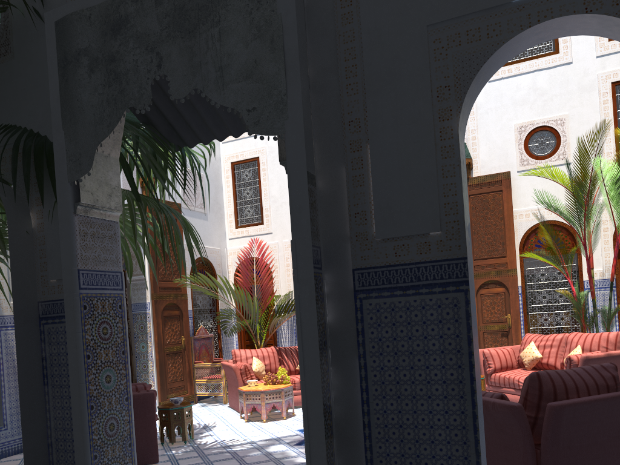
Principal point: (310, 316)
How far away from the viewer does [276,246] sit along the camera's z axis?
7.47 metres

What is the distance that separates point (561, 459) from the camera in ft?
8.04

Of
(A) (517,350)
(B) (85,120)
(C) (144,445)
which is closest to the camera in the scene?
(B) (85,120)

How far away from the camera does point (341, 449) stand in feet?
7.28

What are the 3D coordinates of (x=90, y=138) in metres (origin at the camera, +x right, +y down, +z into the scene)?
(-0.97, -0.78, 2.34)

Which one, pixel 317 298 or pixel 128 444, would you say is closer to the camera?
pixel 317 298

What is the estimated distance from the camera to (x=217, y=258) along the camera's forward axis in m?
7.54

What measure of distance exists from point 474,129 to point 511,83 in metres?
0.63

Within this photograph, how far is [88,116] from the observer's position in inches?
91.6

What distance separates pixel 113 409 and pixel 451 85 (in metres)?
2.05

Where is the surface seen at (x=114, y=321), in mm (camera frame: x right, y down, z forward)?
(-952, 24, 2586)

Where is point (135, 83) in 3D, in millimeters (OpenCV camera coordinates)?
(-729, -976, 2221)

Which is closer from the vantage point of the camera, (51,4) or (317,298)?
(317,298)

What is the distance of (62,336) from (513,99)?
18.5 ft

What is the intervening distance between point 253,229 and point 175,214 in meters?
4.51

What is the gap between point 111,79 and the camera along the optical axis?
2274 millimetres

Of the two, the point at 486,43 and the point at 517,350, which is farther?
the point at 517,350

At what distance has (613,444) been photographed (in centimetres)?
257

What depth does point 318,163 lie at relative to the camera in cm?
222

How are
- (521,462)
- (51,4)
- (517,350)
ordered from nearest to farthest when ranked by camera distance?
(521,462) → (51,4) → (517,350)

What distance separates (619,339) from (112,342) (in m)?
4.13

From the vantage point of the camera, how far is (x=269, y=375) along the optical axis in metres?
5.54

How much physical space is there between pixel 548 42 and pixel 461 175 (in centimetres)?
775
